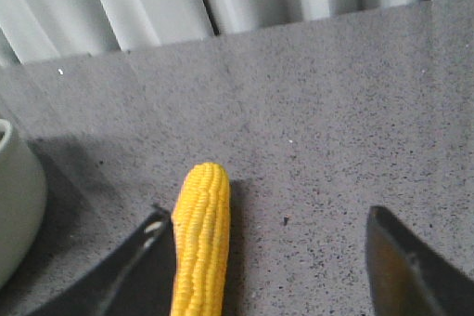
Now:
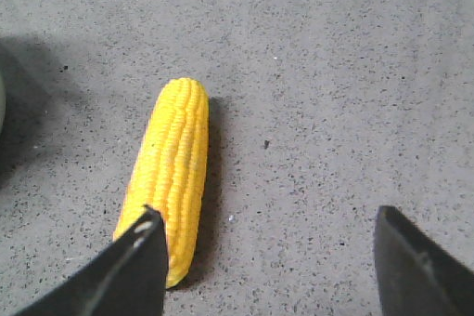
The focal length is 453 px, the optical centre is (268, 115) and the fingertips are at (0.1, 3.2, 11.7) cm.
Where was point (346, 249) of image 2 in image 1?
out of view
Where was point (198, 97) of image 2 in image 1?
[220, 179]
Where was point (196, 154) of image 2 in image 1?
[218, 232]
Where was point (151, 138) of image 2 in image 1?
[177, 218]
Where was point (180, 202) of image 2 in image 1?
[204, 277]
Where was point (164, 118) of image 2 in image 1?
[189, 199]
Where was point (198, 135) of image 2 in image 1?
[221, 213]
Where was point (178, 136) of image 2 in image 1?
[202, 215]
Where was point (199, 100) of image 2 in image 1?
[221, 182]
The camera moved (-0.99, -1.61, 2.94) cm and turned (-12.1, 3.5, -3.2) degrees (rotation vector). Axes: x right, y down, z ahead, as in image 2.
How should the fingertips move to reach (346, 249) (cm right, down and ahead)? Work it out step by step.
In image 1: out of view, so can't triangulate
Depth ≈ 29.3 cm
Right of the camera = (x - centre x) * depth / focal length = (346 - 268) * 29.3 / 453 = 5.0 cm
Down from the camera = (y - centre y) * depth / focal length = (249 - 115) * 29.3 / 453 = 8.7 cm
From the fingertips = (right, down, depth) - fingertips = (5.0, 8.7, 29.3) - (0.1, 3.2, 11.7) = (4.9, 5.5, 17.6) cm
Would the fingertips close on that exact spot? no
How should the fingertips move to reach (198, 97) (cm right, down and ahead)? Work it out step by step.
In image 1: (220, 179)
Lens distortion: small
Without the rotation = (220, 179) rotated by (12.1, -3.5, 3.2) degrees = (191, 79)
Parallax in y = 79 - 97 = -18 px
Pixels from centre = 79 - 115 = -36 px
Depth = (focal length * move down - pixels from centre * move ahead) / parallax = (453 * (-1.61) - (-36) * 2.94) / (-18) = (-729.33 - (-105.84)) / (-18) = -623.49 / (-18) = 34.6 cm
Right of the camera = (x - centre x) * depth / focal length = (198 - 268) * 34.6 / 453 = -5.3 cm
Down from the camera = (y - centre y) * depth / focal length = (97 - 115) * 34.6 / 453 = -1.4 cm
From the fingertips = (right, down, depth) - fingertips = (-5.3, -1.4, 34.6) - (0.1, 3.2, 11.7) = (-5.4, -4.6, 22.9) cm
Would the fingertips close on that exact spot? no
